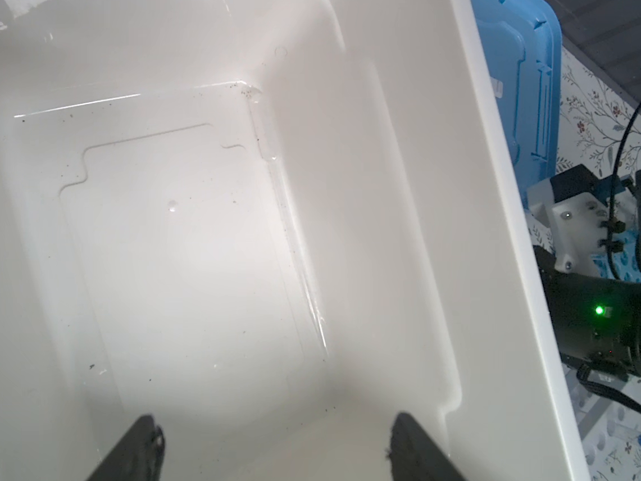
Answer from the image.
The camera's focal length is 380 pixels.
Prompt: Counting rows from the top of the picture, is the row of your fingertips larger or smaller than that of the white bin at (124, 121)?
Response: larger

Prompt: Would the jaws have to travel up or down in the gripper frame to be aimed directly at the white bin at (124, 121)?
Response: up

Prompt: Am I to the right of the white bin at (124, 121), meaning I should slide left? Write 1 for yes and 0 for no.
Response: 1

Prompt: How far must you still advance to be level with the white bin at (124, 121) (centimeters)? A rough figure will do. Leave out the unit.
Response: 21

